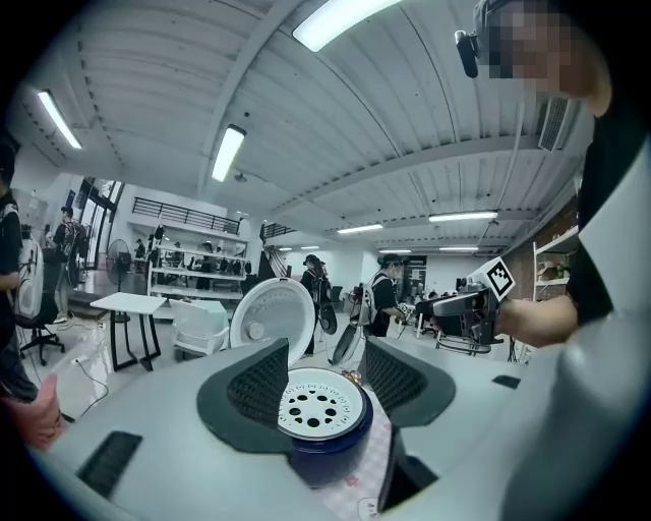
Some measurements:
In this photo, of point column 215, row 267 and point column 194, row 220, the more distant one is point column 194, row 220.
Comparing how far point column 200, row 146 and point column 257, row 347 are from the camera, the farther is point column 200, row 146.
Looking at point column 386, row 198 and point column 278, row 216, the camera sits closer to point column 386, row 198.
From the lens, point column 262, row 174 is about 2.43 m away.
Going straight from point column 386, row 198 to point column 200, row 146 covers 3.33 m.
